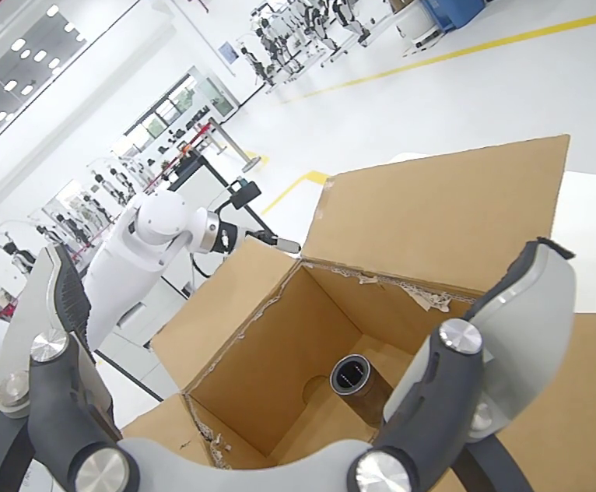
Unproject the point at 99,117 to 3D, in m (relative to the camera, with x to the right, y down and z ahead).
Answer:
(-3.125, -1.956, 5.486)

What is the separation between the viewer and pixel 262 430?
531 millimetres

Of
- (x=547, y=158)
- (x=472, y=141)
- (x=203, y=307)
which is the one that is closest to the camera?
(x=547, y=158)

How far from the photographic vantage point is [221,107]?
19.120 feet

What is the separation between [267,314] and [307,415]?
153 millimetres

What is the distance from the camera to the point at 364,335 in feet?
1.95

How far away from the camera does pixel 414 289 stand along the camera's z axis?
14.20 inches

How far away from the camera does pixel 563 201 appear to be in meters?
0.53

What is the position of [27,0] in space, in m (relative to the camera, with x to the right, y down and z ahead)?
(-3.796, -3.410, 4.471)

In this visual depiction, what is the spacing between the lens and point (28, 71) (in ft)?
16.85

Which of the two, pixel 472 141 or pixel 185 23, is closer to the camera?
pixel 472 141

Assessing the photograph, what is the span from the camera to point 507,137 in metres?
1.84

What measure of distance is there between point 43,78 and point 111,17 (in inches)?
56.90

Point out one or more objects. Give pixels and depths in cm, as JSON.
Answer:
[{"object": "cylinder", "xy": [354, 379], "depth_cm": 47.0}]

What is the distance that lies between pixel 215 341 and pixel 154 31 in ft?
20.32

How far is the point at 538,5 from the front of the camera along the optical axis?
102.75 inches

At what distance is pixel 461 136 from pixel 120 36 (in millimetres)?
5329

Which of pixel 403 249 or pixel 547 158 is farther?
pixel 403 249
